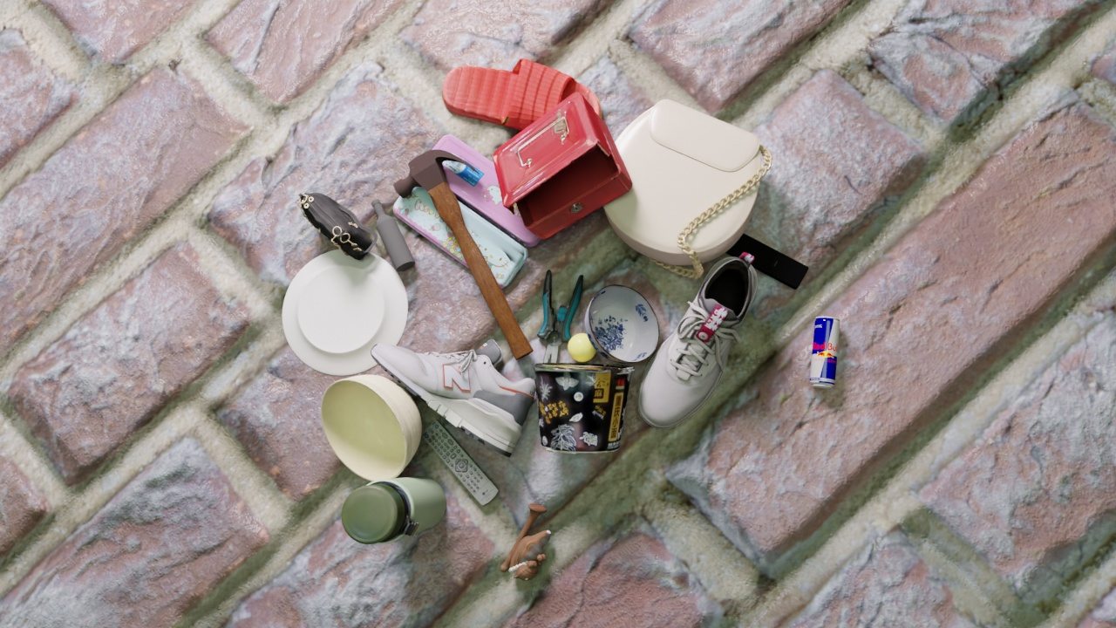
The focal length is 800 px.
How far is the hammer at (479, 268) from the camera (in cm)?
113.1
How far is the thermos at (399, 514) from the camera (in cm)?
99.9
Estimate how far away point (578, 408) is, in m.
0.999
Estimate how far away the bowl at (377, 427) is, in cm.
108.6
